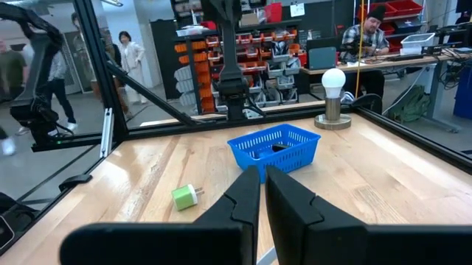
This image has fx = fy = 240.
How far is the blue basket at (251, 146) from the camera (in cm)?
46.0
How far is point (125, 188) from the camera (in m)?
0.472
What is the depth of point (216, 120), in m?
0.767
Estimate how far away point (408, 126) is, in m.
2.481
